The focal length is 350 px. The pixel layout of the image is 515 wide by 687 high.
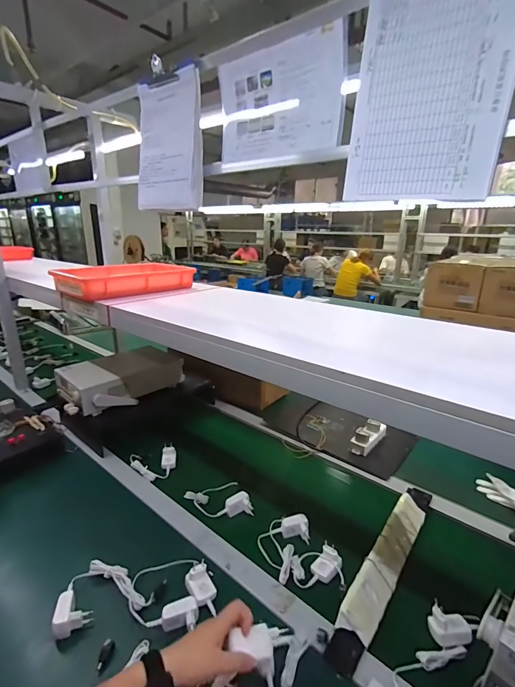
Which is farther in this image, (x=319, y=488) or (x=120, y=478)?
(x=319, y=488)

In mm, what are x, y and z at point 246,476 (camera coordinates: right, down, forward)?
(-42, 493, 1312)

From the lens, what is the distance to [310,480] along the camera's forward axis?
1298 millimetres

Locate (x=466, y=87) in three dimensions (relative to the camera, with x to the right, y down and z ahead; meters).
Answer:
(0.288, -0.352, 0.486)

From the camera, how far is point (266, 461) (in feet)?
4.338

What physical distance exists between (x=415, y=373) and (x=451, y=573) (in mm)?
415

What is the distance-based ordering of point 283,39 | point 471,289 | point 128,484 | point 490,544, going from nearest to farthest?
point 283,39 → point 490,544 → point 128,484 → point 471,289

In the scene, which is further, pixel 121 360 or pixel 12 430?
pixel 121 360

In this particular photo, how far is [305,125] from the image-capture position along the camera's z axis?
69.0cm

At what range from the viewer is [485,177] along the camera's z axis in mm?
495

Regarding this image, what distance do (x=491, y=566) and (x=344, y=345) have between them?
533 millimetres

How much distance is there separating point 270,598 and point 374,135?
32.35 inches

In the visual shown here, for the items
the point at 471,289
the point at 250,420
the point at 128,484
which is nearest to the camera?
the point at 128,484

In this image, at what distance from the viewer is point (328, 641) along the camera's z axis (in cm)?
57.6

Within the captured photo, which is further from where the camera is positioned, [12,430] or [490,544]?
[12,430]

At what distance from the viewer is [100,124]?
1465 mm

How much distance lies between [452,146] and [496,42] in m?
0.122

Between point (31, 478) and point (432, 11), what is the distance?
127.9 cm

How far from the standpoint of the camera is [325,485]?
1.288 metres

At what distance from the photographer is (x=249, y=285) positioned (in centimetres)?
295.5

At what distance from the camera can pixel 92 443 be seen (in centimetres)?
109.0

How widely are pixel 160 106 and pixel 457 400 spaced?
93.6cm

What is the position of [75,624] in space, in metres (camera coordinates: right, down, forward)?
(-0.301, 0.462, 0.582)
